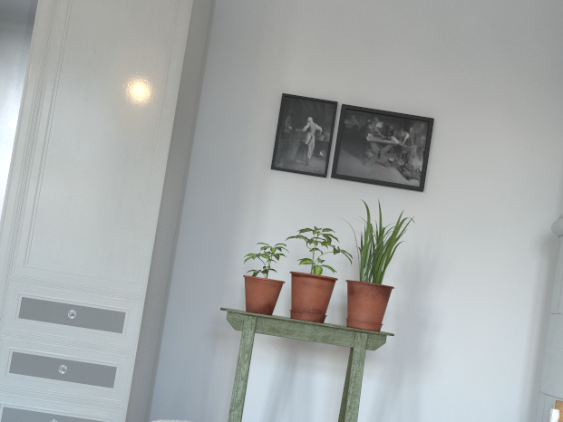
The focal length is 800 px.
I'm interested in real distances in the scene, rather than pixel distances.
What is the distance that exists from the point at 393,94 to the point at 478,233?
0.73 metres

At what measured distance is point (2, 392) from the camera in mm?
2745

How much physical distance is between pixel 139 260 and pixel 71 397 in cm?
52

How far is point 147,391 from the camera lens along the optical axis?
3.22 meters

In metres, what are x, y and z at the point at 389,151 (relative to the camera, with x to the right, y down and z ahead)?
(0.48, -0.26, 3.58)

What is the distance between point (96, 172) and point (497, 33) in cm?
194

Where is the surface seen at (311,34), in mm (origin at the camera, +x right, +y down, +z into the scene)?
(135, -788, 3647)

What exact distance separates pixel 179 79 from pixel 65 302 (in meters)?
0.87

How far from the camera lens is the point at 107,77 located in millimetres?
2864

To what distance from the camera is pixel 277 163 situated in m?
3.58

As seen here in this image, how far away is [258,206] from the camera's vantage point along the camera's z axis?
3.57 meters

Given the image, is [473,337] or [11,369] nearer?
[11,369]

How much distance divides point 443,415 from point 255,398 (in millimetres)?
833

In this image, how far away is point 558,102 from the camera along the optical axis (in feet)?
11.9

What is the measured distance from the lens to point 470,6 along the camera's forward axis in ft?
12.0

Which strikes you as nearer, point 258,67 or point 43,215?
point 43,215

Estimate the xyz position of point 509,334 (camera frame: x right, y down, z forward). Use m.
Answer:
(1.01, 0.55, 3.52)

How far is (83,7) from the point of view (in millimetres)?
2888

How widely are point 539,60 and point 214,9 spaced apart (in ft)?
4.87

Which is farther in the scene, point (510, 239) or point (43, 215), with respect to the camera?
point (510, 239)

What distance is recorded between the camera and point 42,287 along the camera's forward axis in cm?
278
